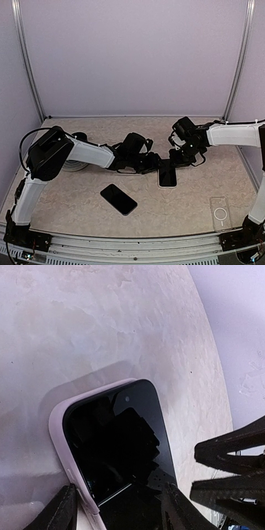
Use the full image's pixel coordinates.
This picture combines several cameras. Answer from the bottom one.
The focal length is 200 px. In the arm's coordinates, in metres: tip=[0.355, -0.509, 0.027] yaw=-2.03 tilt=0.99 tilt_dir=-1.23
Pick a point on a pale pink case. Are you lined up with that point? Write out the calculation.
Pale pink case: at (57, 431)
Spot straight below the gripper: (108, 491)
Error right in the image ≈ -0.027 m
Error up in the image ≈ 0.035 m
Image right, in the arm's axes = (cos(yaw), sin(yaw)) = (cos(-2.03), sin(-2.03)) = (-0.443, -0.896)
Image up, in the arm's axes = (-sin(yaw), cos(yaw)) = (0.896, -0.443)
Move = error right × image right + error up × image up = -0.027 × (-0.443, -0.896) + 0.035 × (0.896, -0.443) = (0.043, 0.009) m
Goal = tip + move = (0.355, -0.509) + (0.043, 0.009) = (0.398, -0.500) m
Length of the move = √(0.043² + 0.009²) = 0.044 m
Lined up (within 0.02 m)? 0.044 ≥ 0.02, so no
